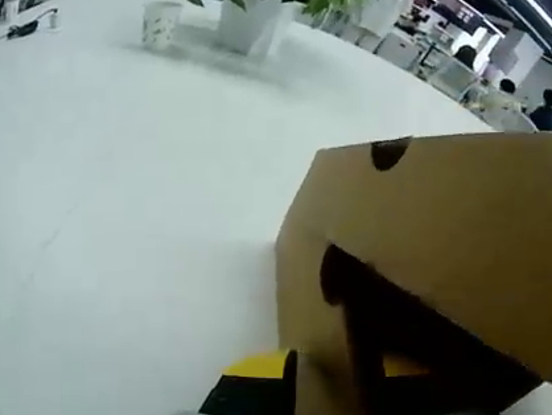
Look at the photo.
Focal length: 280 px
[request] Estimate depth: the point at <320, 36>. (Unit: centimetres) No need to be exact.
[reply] 81 cm
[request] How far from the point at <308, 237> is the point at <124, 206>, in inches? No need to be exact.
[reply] 6 in
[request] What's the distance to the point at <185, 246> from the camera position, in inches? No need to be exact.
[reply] 8 in
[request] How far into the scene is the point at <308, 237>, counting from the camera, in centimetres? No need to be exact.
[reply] 15 cm
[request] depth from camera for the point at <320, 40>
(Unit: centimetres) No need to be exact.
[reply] 76 cm
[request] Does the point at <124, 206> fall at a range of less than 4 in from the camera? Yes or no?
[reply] no
